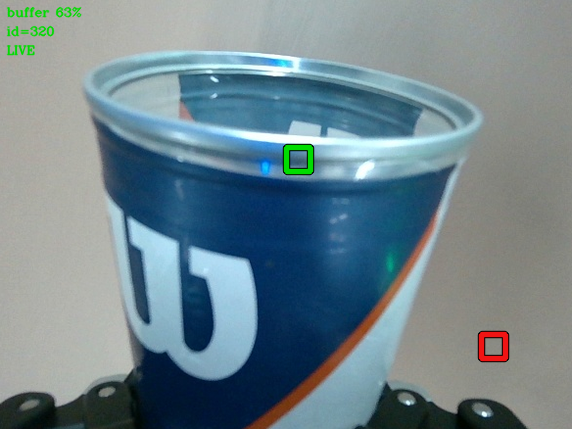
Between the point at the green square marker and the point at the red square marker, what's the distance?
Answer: 22.5 centimeters
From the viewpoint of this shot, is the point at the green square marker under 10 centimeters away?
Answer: Yes
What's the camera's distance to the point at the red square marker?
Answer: 22.9 centimeters
